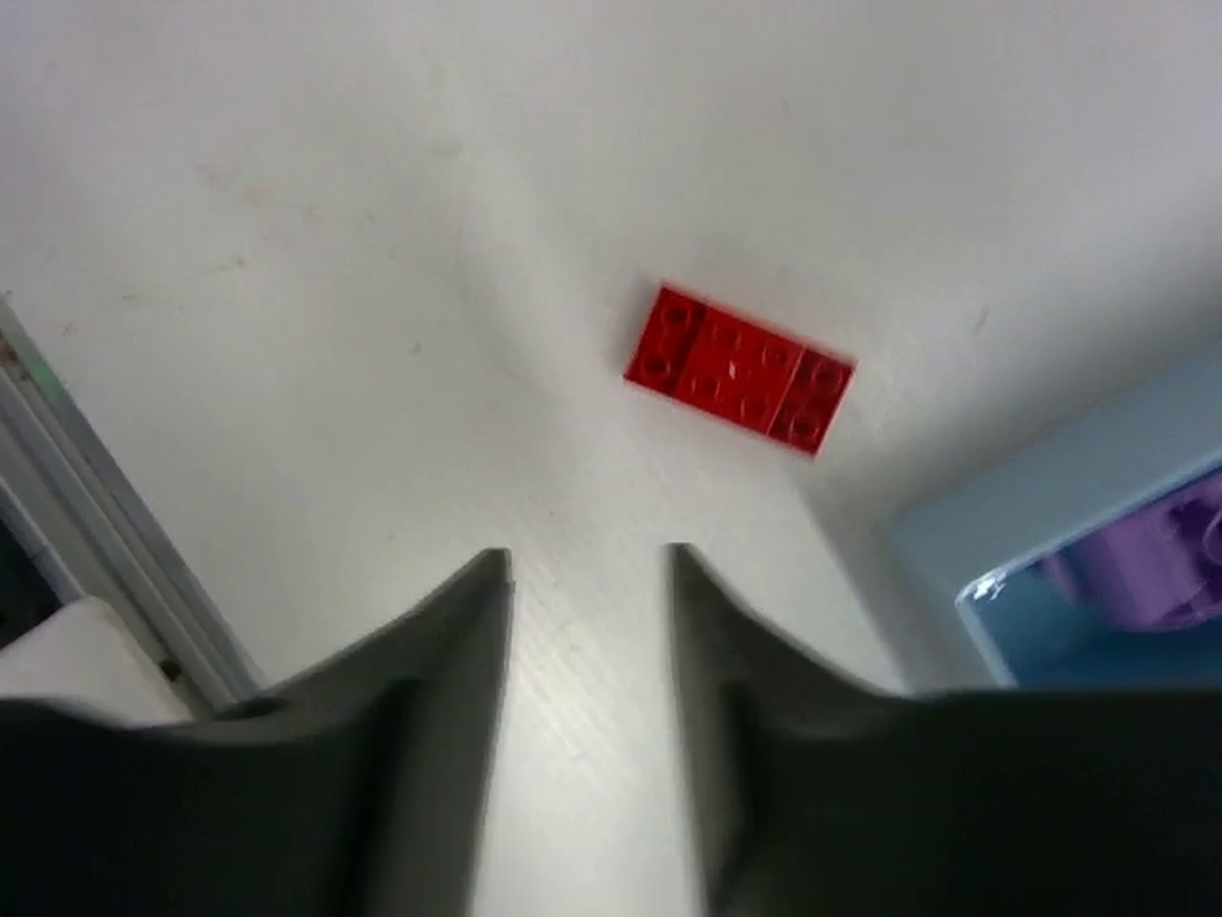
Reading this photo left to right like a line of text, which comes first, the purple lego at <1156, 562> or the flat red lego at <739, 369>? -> The flat red lego.
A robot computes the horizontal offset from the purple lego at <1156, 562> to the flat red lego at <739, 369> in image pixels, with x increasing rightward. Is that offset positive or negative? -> Negative.
